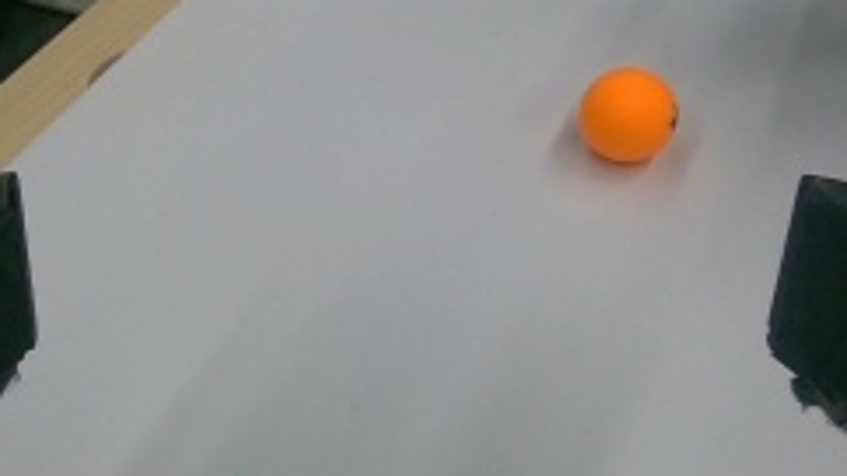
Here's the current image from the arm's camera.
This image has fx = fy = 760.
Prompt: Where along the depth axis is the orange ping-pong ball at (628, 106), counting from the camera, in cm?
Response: Close to 31.1 cm.

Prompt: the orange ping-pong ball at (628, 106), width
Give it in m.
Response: About 0.039 m.

